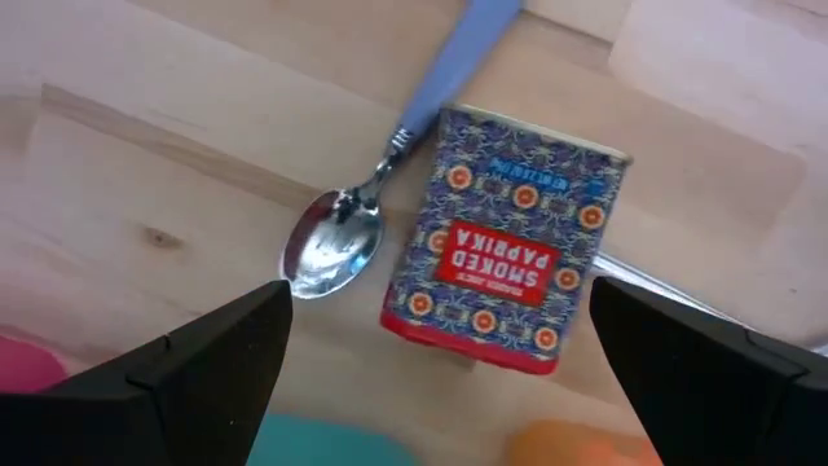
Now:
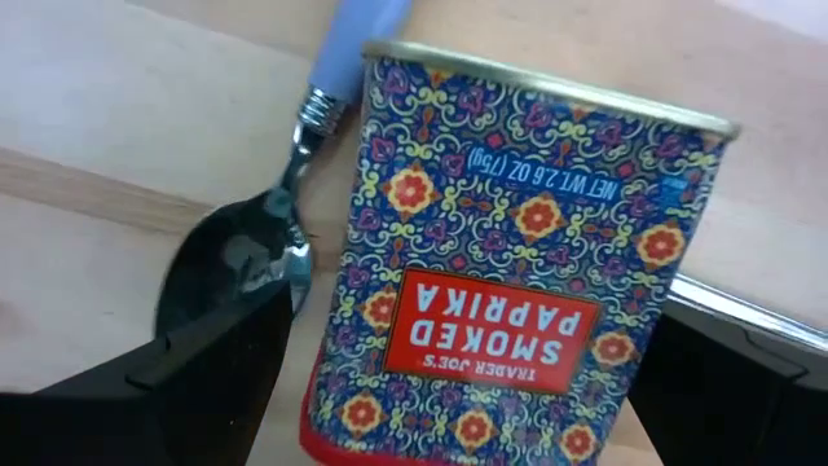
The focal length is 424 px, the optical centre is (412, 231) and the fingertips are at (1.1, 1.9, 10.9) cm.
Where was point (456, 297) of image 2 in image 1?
[479, 239]
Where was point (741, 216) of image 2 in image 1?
[652, 220]
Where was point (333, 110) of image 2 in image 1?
[410, 140]
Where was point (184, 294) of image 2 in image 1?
[302, 243]
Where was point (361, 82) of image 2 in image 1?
[435, 122]
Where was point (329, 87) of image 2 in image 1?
[410, 126]
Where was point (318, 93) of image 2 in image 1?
[403, 130]
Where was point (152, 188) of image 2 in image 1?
[291, 178]
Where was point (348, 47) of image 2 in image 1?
[425, 104]
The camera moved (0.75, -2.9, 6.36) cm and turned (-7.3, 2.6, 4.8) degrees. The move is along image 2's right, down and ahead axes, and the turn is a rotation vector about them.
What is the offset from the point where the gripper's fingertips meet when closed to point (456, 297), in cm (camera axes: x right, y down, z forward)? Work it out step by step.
Same point in image 1: (479, 239)
Lens distortion: small
Without the rotation = (479, 239) rotated by (7.3, -2.6, -4.8) degrees = (458, 180)
Shift in y = 180 − 297 = -117 px
Pixels from centre = 180 − 231 = -51 px
Depth = (focal length × move down − pixels from centre × move ahead) ÷ shift = (424 × (-2.9) − (-51) × 6.36) ÷ (-117) = (-1229.6 − (-324.36)) ÷ (-117) = -905.24 ÷ (-117) = 7.7 cm
Right of the camera = (x − centre x) × depth ÷ focal length = (456 − 412) × 7.7 ÷ 424 = 0.8 cm
Down from the camera = (y − centre y) × depth ÷ focal length = (297 − 231) × 7.7 ÷ 424 = 1.2 cm
From the fingertips = (right, down, depth) − fingertips = (0.8, 1.2, 7.7) − (1.1, 1.9, 10.9) = (-0.3, -0.7, -3.2) cm
Between the fingers? maybe
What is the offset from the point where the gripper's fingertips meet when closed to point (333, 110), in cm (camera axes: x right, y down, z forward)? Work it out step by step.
Same point in image 1: (410, 140)
Lens distortion: small
Without the rotation = (410, 140) rotated by (7.3, -2.6, -4.8) degrees = (380, 83)
Shift in x = 380 − 333 = 47 px
Pixels from centre = 380 − 412 = -32 px
Depth = (focal length × move right − pixels from centre × move ahead) ÷ shift = (424 × 0.75 − (-32) × 6.36) ÷ 47 = (318 − (-203.52)) ÷ 47 = 521.52 ÷ 47 = 11.1 cm
Right of the camera = (x − centre x) × depth ÷ focal length = (333 − 412) × 11.1 ÷ 424 = -2.1 cm
Down from the camera = (y − centre y) × depth ÷ focal length = (110 − 231) × 11.1 ÷ 424 = -3.2 cm
From the fingertips = (right, down, depth) − fingertips = (-2.1, -3.2, 11.1) − (1.1, 1.9, 10.9) = (-3.2, -5.1, 0.2) cm
Between the fingers? no
